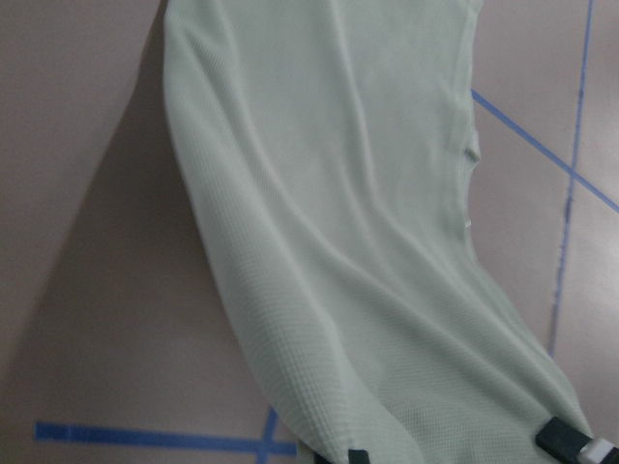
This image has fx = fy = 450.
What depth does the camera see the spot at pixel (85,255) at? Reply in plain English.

Around 27.6 cm.

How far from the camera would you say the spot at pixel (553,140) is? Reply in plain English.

Roughly 61.5 cm from the viewpoint.

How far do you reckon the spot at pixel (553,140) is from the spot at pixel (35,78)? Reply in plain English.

It comes to 60.8 cm.

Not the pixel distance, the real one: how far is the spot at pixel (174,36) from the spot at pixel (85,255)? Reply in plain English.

Straight line: 15.7 cm.

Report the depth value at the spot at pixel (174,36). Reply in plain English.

Close to 30.5 cm.

